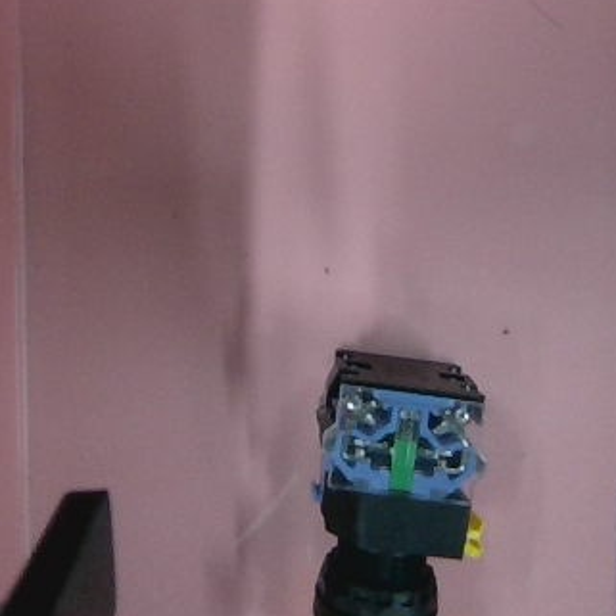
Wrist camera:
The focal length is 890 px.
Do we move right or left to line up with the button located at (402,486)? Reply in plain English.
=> With respect to the fingers, the button located at (402,486) is located on the right.
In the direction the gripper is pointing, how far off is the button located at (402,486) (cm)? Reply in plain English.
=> Depth-wise, along the approach, the button located at (402,486) lies in front of the fingers by 3.6 centimetres.
